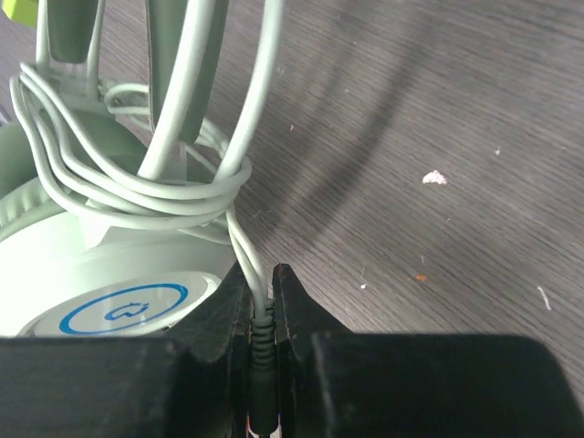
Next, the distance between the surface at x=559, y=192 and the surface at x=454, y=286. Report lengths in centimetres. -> 5.6 cm
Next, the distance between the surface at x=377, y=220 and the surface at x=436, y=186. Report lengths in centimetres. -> 3.2 cm
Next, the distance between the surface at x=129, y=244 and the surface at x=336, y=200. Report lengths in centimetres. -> 11.2 cm
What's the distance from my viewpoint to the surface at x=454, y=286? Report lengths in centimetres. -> 18.0 cm
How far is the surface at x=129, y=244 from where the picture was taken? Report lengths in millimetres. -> 135 mm
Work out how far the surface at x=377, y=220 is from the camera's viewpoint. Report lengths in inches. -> 7.8 in
